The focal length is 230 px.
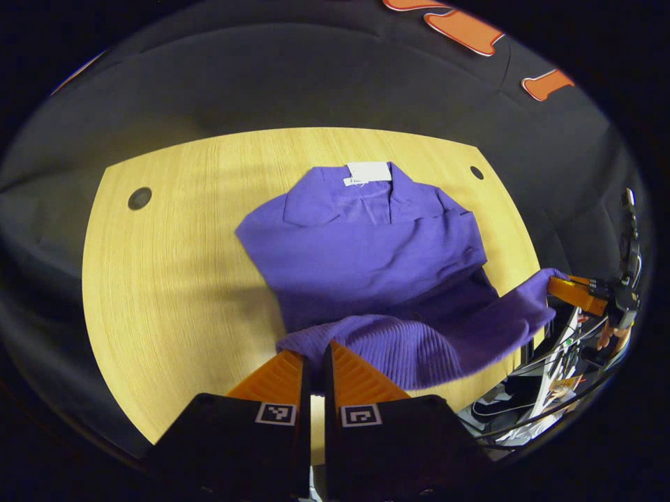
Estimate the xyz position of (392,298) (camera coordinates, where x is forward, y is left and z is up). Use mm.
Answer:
(354, -96, -89)

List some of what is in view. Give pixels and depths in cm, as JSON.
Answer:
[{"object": "purple knit garment", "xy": [367, 244], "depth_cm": 38.4}, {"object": "wooden table", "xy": [172, 278], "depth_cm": 30.0}]

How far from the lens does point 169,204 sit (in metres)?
0.34

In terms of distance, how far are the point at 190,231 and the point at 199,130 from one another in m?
0.26

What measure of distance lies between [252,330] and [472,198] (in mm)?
648

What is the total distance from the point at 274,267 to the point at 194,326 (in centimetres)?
17.3

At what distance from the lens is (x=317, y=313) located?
0.32m

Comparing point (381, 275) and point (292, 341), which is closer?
point (292, 341)

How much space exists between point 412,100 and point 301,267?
0.47 meters

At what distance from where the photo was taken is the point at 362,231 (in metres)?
0.39

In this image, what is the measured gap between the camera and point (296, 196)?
0.37 metres

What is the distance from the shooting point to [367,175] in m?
0.42

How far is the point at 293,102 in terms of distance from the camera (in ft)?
1.12

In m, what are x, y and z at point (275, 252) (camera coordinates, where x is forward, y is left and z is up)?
(0.342, 0.094, -0.002)

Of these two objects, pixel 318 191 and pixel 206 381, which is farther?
pixel 318 191

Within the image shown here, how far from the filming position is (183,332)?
271 millimetres

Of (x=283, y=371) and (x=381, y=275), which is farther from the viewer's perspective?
(x=381, y=275)

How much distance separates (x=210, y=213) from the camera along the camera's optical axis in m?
0.35
